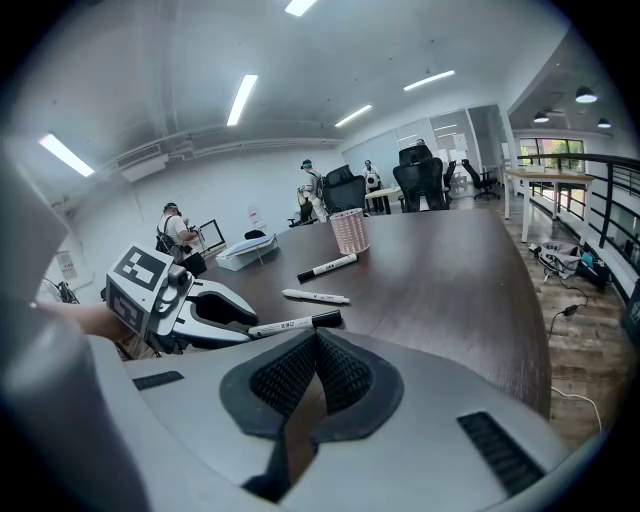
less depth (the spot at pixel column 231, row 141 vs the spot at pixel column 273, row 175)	the spot at pixel column 231, row 141
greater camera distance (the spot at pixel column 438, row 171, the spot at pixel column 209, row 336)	the spot at pixel column 438, row 171
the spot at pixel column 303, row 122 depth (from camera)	356.8 cm
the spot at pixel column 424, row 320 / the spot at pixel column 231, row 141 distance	469.7 cm
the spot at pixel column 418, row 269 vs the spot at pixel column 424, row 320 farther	the spot at pixel column 418, row 269
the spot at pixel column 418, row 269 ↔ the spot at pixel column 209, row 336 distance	32.3 cm
